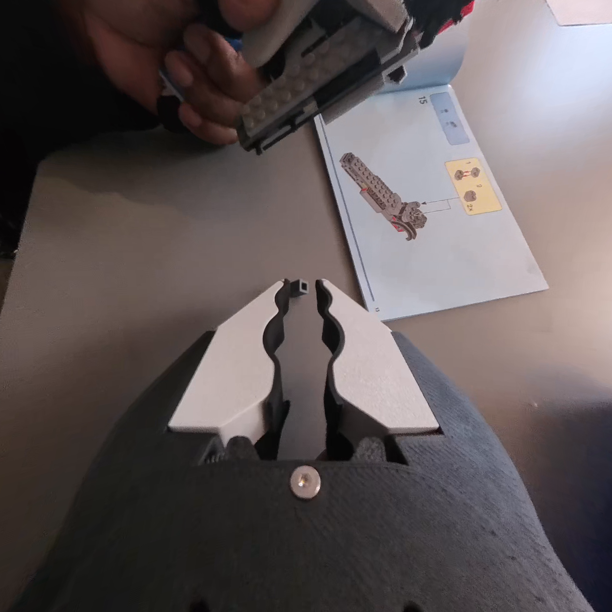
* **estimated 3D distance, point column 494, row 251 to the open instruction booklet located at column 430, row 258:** 1.8 inches
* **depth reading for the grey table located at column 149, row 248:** 7.2 inches
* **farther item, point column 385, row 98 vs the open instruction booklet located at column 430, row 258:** point column 385, row 98
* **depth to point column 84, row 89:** 6.8 inches
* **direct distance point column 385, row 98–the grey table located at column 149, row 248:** 9.1 inches
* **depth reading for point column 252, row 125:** 5.5 inches
